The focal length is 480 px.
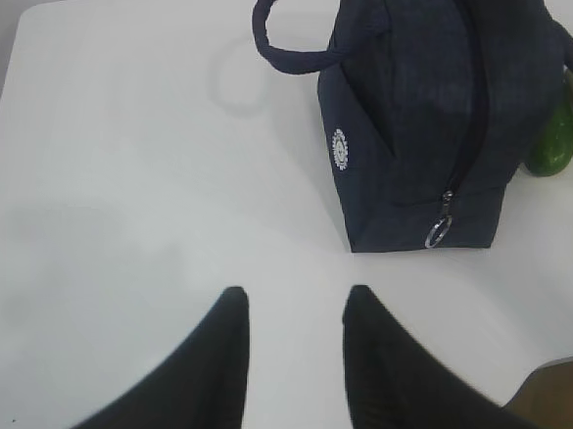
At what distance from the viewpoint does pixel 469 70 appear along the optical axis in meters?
0.281

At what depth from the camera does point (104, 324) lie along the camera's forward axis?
38.9 centimetres

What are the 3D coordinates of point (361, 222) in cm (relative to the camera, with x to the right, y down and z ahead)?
(5.8, 0.6, 37.3)

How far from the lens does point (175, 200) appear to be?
45.2 cm

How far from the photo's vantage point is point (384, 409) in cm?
7.9

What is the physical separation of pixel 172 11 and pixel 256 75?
168 mm

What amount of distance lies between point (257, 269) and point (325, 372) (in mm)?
100

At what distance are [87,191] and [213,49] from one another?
9.08 inches

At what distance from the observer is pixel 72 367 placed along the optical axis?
14.61 inches

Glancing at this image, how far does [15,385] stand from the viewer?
36.5 centimetres

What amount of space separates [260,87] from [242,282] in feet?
0.775

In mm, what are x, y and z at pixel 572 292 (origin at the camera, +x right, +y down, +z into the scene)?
(229, 62, 392)

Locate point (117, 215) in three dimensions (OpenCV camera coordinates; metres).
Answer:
(-0.155, 0.001, 0.444)

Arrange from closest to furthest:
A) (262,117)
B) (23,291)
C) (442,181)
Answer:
(442,181), (23,291), (262,117)

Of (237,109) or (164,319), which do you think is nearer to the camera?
(164,319)

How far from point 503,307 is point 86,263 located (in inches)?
13.62

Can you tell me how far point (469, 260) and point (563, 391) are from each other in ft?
0.373

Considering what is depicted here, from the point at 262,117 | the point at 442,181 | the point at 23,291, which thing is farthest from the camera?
the point at 262,117

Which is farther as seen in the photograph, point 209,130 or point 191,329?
point 209,130

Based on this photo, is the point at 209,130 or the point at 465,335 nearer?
the point at 465,335

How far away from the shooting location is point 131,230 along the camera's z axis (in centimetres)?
43.6

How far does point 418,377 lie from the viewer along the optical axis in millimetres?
79

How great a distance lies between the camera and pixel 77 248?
427 mm
